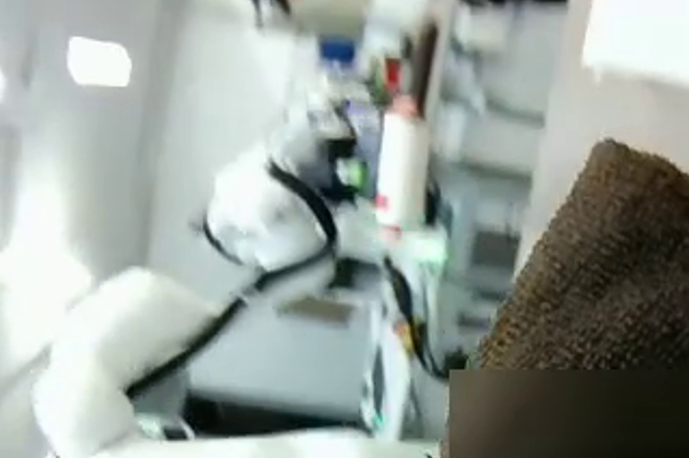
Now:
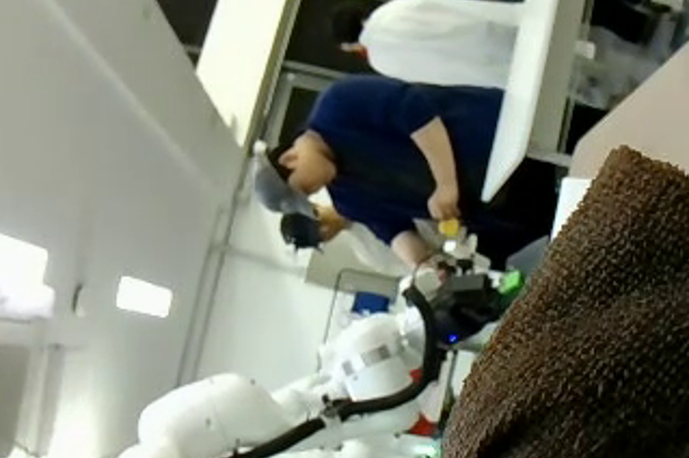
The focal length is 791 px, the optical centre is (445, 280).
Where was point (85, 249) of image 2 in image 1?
[32, 25]
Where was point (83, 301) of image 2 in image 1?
[36, 78]
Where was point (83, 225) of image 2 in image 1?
[28, 1]
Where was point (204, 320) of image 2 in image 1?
[164, 80]
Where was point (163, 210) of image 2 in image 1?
out of view
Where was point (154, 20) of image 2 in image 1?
out of view
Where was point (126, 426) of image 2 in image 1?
[91, 200]
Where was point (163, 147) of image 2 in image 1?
out of view
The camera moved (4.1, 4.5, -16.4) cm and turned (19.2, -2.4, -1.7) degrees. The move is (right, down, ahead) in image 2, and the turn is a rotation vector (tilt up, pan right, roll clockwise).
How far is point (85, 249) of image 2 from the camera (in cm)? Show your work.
In image 1: (32, 25)
Lens distortion: too large to triangulate
Depth by eye: about 345.0 cm
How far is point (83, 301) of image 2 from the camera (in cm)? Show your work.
In image 1: (36, 78)
Lens distortion: too large to triangulate
Depth by eye: about 355.6 cm
